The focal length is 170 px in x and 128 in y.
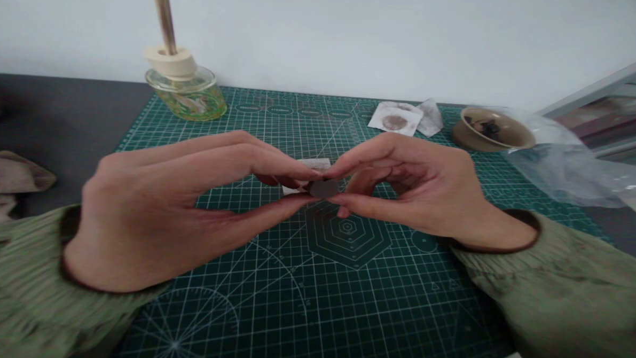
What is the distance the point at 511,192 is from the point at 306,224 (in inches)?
11.61

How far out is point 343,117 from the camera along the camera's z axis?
0.278 metres

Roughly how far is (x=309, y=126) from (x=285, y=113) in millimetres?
47

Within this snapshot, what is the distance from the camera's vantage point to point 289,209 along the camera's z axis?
108 millimetres

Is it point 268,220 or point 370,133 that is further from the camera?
point 370,133

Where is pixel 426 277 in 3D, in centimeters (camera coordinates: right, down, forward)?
(10.2, 12.3, 16.4)

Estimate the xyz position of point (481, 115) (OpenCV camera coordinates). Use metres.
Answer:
(0.259, -0.133, 0.280)

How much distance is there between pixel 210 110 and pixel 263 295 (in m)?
0.270

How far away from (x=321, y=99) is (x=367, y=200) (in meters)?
0.274

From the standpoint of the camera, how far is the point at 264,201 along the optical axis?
113 millimetres

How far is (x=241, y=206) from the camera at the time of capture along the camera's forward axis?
10.7 cm

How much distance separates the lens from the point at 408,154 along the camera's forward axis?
4.12 inches

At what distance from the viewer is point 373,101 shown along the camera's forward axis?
319 millimetres

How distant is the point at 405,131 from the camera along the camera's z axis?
0.896 feet

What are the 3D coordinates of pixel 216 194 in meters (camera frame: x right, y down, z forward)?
(-0.068, 0.014, 0.107)

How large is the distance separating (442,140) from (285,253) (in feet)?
1.069

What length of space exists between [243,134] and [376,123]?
0.245 metres

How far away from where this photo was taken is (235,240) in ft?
0.303

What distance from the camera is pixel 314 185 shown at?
0.365 ft

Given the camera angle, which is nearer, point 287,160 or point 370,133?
point 287,160
